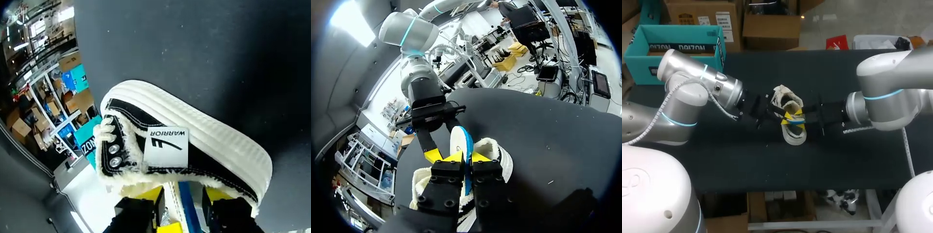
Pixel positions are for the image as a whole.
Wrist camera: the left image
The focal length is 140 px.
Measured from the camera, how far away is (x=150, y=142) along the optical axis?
11.5cm

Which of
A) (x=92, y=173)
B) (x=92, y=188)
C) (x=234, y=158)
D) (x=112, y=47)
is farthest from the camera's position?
(x=92, y=173)

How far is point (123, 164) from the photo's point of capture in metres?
0.11

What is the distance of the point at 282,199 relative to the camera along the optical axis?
0.265 ft

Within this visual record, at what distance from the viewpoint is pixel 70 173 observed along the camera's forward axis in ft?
10.33

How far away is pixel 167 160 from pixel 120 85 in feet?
0.39

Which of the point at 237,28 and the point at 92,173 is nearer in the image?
the point at 237,28

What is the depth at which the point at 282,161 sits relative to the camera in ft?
0.24

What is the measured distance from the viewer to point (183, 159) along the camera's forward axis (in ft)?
0.32

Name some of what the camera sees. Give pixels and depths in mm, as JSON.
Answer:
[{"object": "insole", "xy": [187, 213], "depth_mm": 92}]

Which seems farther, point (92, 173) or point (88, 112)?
point (92, 173)

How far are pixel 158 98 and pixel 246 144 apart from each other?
3.71 inches

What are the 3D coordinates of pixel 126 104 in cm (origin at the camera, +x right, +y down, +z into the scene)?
(-3.4, -1.4, 15.4)

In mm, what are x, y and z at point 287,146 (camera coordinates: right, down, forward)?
(99, 20, 65)

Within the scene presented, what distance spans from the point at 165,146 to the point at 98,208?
149.00 inches

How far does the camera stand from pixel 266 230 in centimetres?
12.1

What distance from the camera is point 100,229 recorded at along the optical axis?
91.82 inches

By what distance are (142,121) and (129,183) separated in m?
0.06
